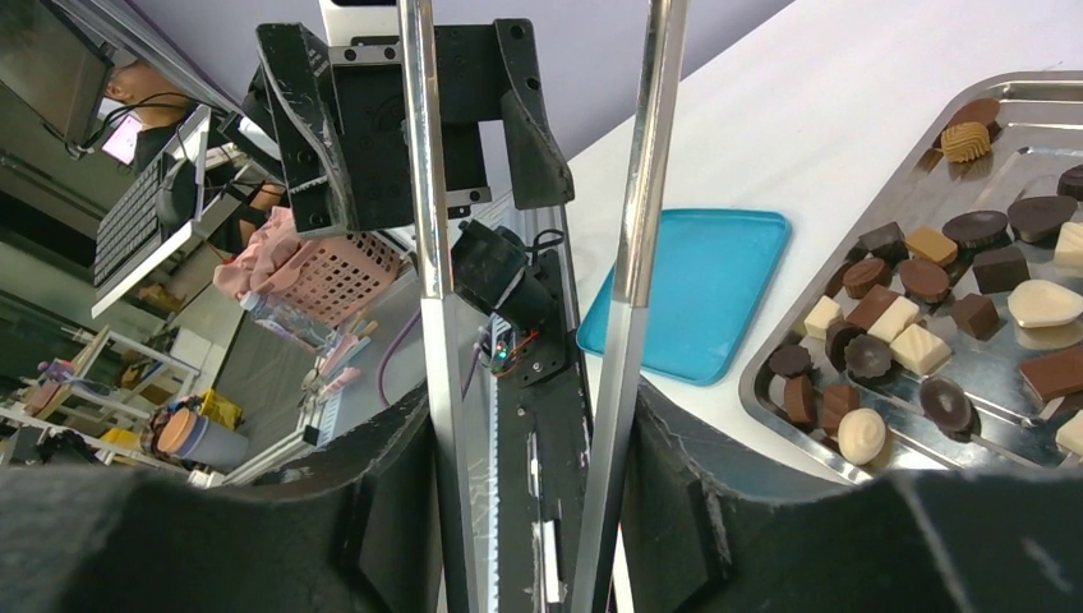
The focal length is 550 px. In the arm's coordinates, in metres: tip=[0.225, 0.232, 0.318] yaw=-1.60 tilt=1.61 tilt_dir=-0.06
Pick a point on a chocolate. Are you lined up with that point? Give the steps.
Chocolate: pixel (1001, 271)
Spot straight below the gripper: (846, 606)
Gap right in the image ≈ 0.163 m
Gap up in the image ≈ 0.171 m
Image right, in the arm's axes = (cos(yaw), sin(yaw)) = (cos(-1.60), sin(-1.60)) = (-0.029, -1.000)
Image up, in the arm's axes = (-sin(yaw), cos(yaw)) = (1.000, -0.029)
Move = gap right * image right + gap up * image up = 0.163 * (-0.029, -1.000) + 0.171 * (1.000, -0.029) = (0.166, -0.168) m
New position = tip + move = (0.225, 0.232) + (0.166, -0.168) = (0.391, 0.064) m
Distance to move = sqrt(0.166^2 + (-0.168)^2) = 0.236 m
Lined up (within 0.02 m)? 0.236 >= 0.02, so no
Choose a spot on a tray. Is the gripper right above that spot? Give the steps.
Tray: pixel (934, 190)
Spot straight below the gripper: (846, 606)
Gap right in the image ≈ 0.165 m
Gap up in the image ≈ 0.275 m
Image right, in the arm's axes = (cos(yaw), sin(yaw)) = (cos(-1.60), sin(-1.60)) = (-0.029, -1.000)
Image up, in the arm's axes = (-sin(yaw), cos(yaw)) = (1.000, -0.029)
Move = gap right * image right + gap up * image up = 0.165 * (-0.029, -1.000) + 0.275 * (1.000, -0.029) = (0.270, -0.173) m
New position = tip + move = (0.225, 0.232) + (0.270, -0.173) = (0.495, 0.059) m
Distance to move = sqrt(0.270^2 + (-0.173)^2) = 0.321 m
Lined up (within 0.02 m)? 0.321 >= 0.02, so no
